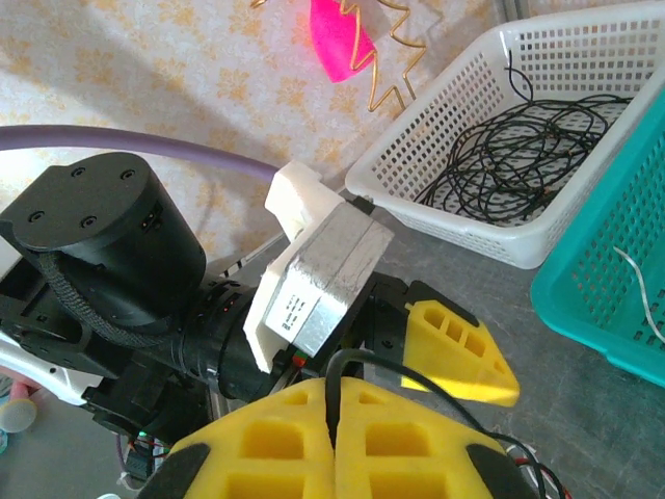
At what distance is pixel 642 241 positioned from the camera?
34.7cm

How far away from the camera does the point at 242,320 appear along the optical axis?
7.79 inches

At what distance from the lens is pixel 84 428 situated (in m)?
0.62

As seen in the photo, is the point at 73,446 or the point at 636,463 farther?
the point at 73,446

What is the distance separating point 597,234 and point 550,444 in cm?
16.7

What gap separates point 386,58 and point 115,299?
0.64m

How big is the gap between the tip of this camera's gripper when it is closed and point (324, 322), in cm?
4.6

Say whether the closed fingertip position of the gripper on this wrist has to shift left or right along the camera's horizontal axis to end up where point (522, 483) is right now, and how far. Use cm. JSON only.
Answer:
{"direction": "right", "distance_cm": 2.5}

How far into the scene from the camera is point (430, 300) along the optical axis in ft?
0.66

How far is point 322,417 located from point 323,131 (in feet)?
2.25

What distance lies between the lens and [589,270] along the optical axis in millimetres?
308

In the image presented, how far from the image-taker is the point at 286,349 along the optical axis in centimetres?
17.9

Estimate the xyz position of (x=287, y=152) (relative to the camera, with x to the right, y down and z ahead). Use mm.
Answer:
(-87, -165, 714)

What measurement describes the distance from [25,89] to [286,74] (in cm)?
35.9

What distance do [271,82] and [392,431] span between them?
655mm

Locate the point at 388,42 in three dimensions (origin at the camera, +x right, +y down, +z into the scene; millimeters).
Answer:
(86, -341, 675)

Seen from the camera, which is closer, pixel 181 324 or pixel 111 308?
pixel 111 308

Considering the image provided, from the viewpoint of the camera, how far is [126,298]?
173mm

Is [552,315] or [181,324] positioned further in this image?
[552,315]

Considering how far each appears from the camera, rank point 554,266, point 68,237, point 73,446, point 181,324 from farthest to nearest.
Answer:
point 73,446
point 554,266
point 181,324
point 68,237

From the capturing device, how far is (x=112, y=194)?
6.42 inches

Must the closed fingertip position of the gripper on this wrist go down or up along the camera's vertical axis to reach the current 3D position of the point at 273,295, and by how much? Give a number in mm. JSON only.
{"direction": "up", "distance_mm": 18}

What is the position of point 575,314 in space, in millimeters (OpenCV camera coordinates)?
(180, 52, 304)

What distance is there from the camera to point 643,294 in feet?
1.07

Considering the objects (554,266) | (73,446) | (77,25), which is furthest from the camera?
(73,446)

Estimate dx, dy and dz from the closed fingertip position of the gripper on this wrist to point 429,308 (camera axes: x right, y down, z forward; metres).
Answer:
(0.045, -0.005, 0.106)

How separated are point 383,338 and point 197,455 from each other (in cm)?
15.3
